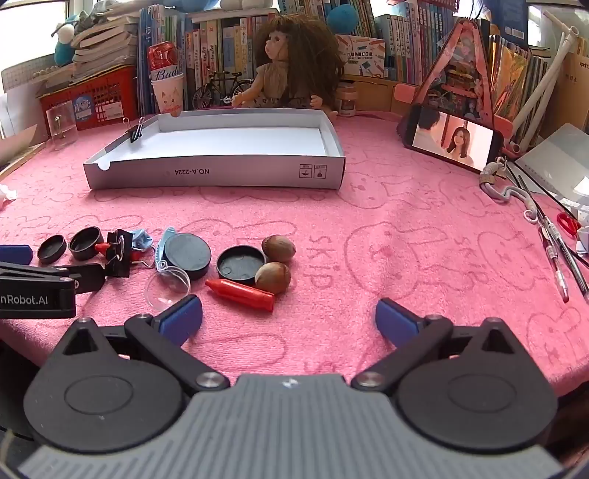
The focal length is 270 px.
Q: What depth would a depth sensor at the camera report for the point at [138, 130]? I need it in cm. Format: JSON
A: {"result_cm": 36.1}
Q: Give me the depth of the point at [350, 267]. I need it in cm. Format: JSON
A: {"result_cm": 18.8}
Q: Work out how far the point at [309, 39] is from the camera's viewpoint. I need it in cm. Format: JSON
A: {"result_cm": 40.0}
